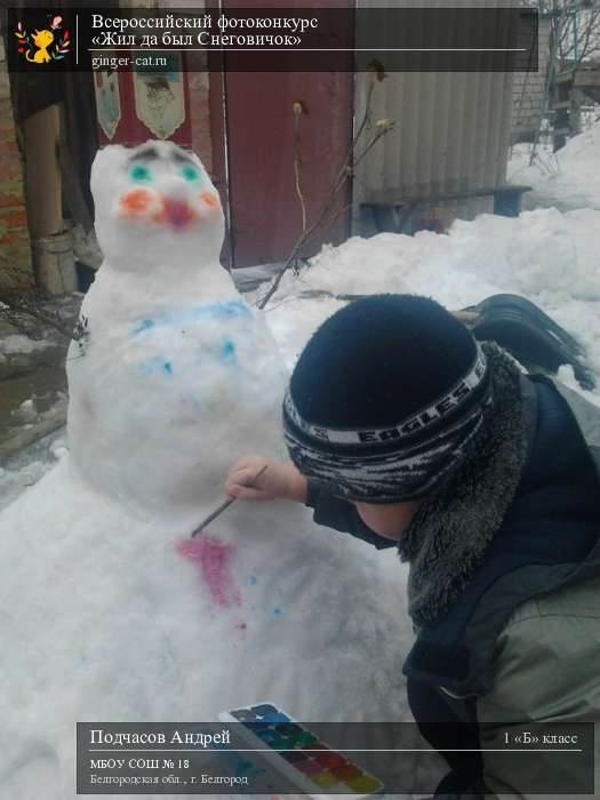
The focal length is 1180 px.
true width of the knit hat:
19 cm
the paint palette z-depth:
131 cm
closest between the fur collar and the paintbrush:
the fur collar
